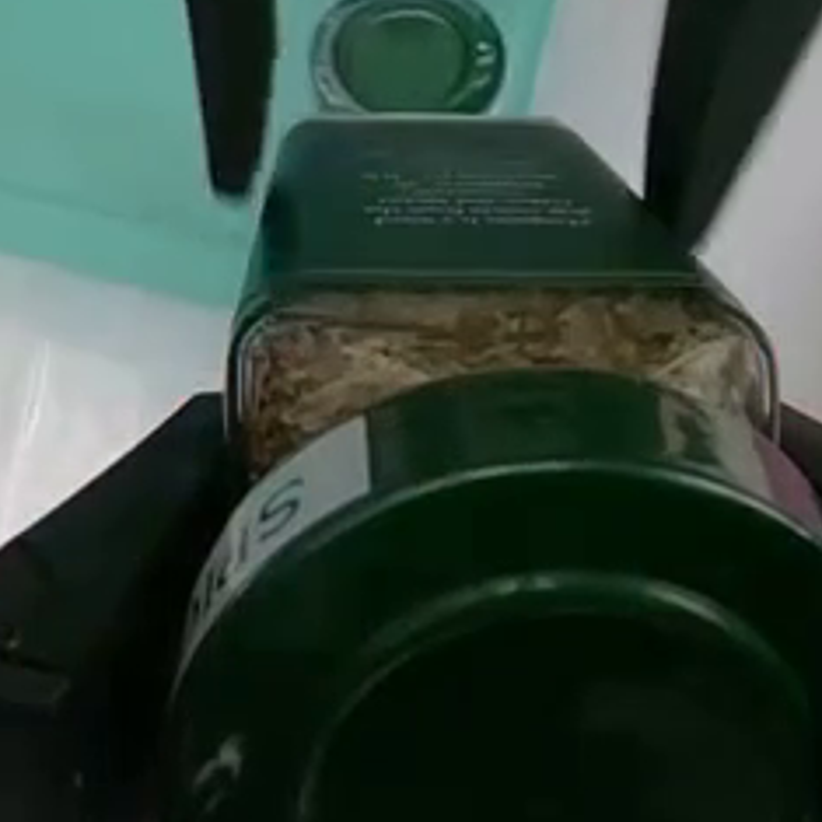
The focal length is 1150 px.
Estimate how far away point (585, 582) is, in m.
0.062
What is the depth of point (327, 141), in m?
0.127
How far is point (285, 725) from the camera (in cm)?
6.2
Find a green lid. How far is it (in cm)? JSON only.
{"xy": [411, 61], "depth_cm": 25.3}
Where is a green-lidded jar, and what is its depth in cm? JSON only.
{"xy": [543, 648], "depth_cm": 6.2}
